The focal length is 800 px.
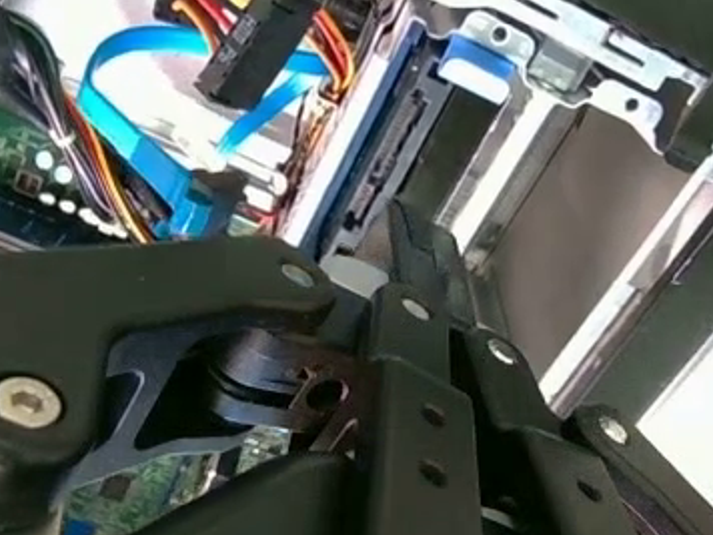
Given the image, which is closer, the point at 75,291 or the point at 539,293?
the point at 75,291

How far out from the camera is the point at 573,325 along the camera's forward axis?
264 mm

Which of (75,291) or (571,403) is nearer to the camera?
(75,291)

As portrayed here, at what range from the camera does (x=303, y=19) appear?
159 mm

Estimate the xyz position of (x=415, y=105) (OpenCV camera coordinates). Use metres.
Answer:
(0.014, -0.039, 0.195)

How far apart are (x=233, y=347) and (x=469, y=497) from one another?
4.2cm

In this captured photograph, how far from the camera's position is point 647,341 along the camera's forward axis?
0.199m

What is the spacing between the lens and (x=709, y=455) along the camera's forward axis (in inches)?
17.23

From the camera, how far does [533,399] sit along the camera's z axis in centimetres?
12.2

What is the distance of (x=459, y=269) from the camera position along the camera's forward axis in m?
0.153

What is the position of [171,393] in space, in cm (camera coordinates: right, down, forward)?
(-2.6, 1.8, 11.2)

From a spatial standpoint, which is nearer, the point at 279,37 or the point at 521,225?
the point at 279,37

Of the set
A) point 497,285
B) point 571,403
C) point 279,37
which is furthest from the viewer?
point 497,285

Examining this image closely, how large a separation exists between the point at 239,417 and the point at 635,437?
0.062 metres

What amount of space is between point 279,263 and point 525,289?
21.3cm

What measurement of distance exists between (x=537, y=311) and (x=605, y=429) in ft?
0.584

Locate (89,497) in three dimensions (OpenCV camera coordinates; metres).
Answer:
(-0.152, 0.131, 0.443)

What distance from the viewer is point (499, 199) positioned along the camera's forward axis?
363 mm

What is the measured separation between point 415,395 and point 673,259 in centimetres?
12.0

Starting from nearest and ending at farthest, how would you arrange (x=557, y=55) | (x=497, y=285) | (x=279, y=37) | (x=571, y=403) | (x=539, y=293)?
(x=279, y=37), (x=557, y=55), (x=571, y=403), (x=539, y=293), (x=497, y=285)

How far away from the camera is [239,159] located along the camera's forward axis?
325 mm

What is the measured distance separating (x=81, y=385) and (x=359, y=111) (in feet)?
0.450

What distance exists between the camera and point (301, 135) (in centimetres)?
28.4
